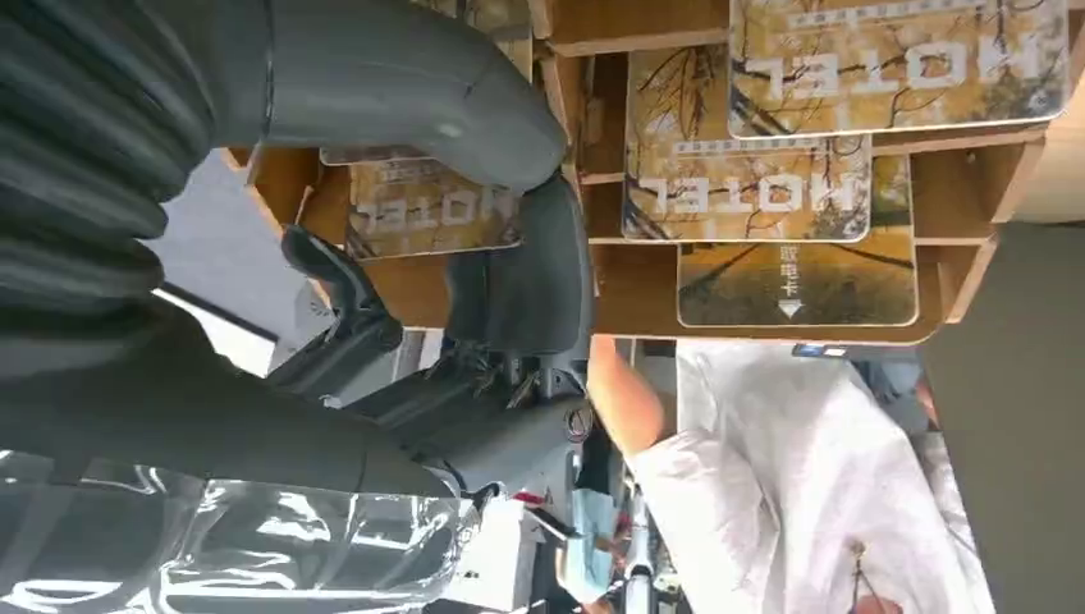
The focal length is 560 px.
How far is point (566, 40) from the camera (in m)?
0.121
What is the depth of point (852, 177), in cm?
12.2
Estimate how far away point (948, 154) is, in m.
0.143
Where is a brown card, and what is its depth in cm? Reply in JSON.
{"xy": [717, 188], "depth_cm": 13.0}
